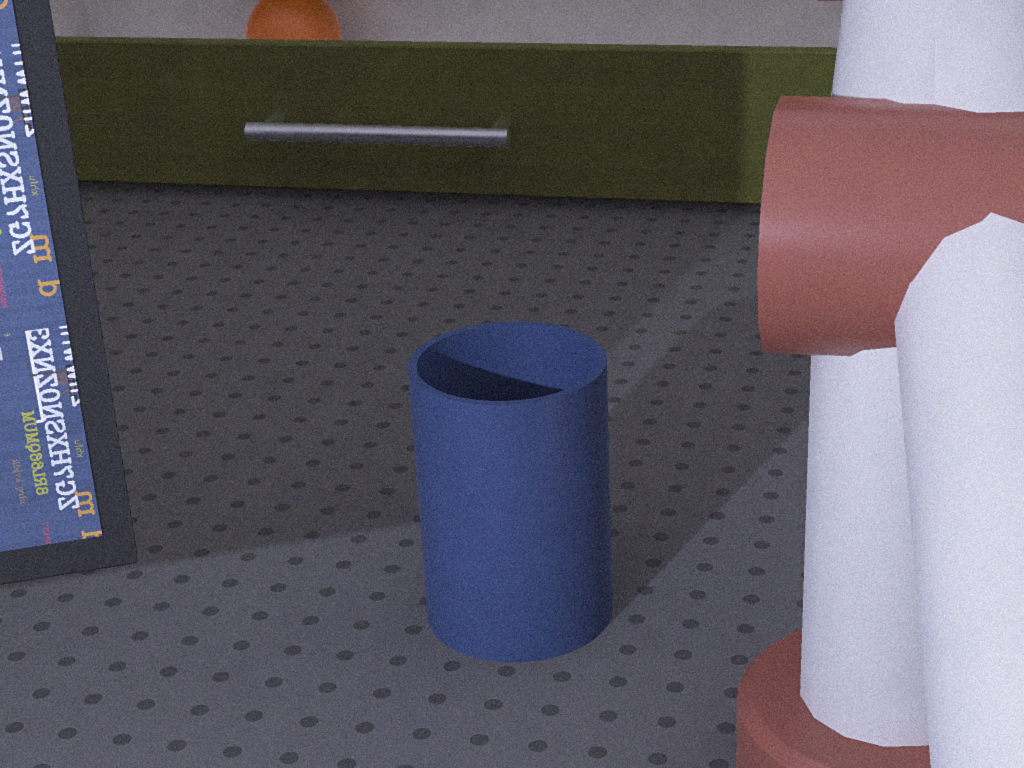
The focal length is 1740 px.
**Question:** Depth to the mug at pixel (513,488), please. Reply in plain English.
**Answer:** It's about 596 mm away.

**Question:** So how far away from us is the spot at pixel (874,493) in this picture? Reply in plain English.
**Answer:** It's roughly 485 mm from the lens.

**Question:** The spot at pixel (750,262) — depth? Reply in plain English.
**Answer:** That's 966 mm.

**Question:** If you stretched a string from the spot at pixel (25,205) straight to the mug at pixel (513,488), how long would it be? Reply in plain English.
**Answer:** Approximately 201 mm.

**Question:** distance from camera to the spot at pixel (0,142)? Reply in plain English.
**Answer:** 463 mm or so.

